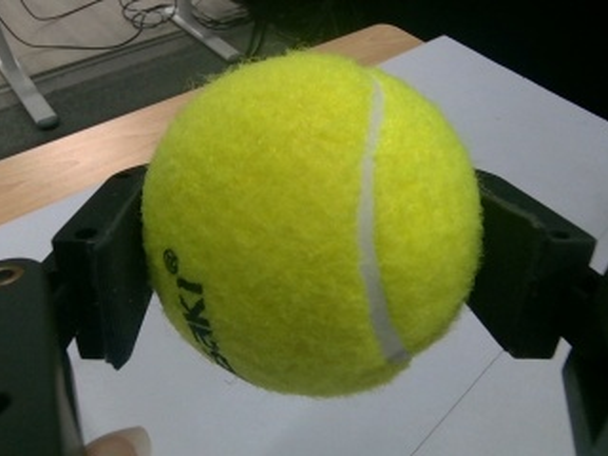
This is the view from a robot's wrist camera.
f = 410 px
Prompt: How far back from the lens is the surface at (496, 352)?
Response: 29.2cm.

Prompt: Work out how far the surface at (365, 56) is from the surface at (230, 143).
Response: 58.8cm.

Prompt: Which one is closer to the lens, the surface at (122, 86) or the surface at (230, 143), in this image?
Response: The surface at (230, 143).

